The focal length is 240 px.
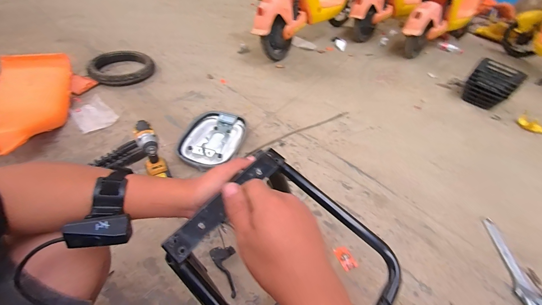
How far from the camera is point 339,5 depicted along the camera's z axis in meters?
2.194

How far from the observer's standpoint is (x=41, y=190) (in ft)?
0.949

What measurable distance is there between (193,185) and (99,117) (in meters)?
1.112

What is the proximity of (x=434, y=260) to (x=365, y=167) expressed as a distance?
17.35 inches

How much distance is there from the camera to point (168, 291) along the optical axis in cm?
70.5

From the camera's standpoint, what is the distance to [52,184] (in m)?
0.296

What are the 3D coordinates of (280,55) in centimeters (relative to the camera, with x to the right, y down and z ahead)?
(7.1, -75.4, 185.2)

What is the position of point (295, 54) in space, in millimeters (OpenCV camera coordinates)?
(201, -796, 1947)

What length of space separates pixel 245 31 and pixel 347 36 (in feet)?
3.486

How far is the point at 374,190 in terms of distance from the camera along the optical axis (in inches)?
41.07

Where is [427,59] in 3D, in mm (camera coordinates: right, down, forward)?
(1431, -853, 2183)

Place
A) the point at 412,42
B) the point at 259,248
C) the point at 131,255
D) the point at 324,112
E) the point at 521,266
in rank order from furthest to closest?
the point at 412,42, the point at 324,112, the point at 521,266, the point at 131,255, the point at 259,248

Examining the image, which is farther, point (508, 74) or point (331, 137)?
point (508, 74)

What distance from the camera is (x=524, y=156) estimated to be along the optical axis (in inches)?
50.96

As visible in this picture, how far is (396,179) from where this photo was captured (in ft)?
3.552

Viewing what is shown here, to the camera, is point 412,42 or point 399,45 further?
point 399,45

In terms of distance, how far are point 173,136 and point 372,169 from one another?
95.5 cm

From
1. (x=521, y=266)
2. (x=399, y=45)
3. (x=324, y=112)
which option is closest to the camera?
(x=521, y=266)

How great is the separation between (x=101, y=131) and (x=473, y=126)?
2063mm

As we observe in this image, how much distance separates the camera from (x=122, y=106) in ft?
4.285

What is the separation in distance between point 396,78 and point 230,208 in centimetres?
201.5

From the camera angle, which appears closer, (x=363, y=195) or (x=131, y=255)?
(x=131, y=255)

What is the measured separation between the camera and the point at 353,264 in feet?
2.617
